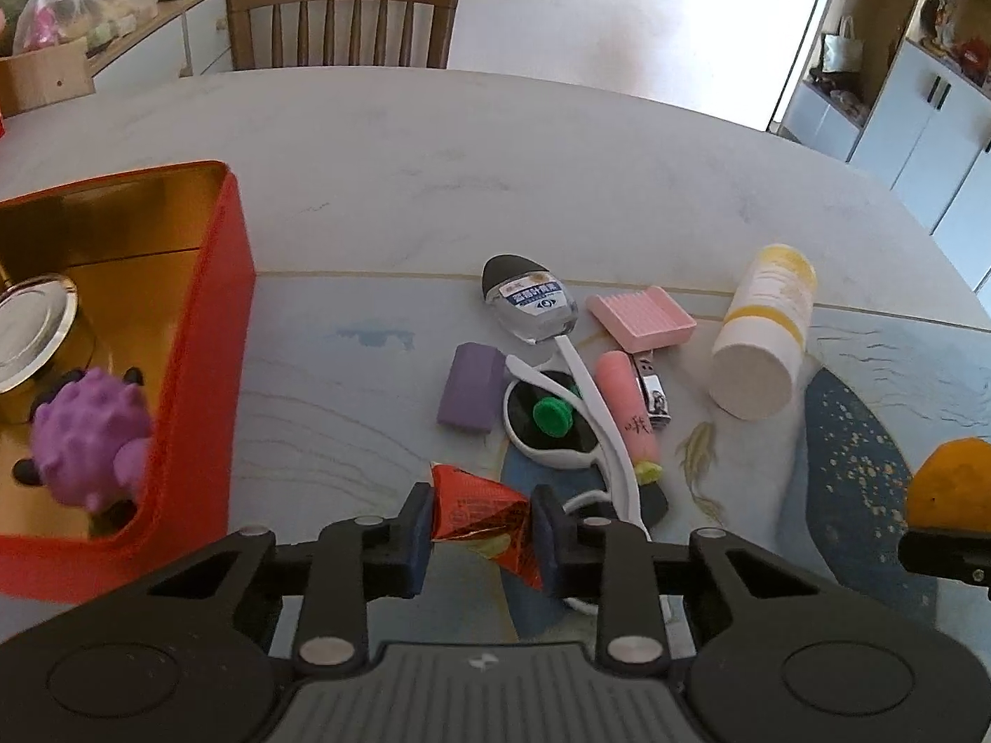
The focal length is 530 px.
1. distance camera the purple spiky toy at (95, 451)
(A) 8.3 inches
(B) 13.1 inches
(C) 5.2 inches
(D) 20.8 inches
C
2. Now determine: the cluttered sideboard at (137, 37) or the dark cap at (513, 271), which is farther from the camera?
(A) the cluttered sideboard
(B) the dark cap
A
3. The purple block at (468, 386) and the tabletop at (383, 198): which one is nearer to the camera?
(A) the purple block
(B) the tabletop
A
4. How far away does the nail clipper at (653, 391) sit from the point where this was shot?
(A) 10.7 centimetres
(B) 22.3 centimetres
B
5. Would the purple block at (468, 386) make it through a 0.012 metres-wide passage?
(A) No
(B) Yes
A
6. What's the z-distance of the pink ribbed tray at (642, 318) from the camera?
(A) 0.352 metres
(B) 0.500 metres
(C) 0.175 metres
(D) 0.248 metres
D
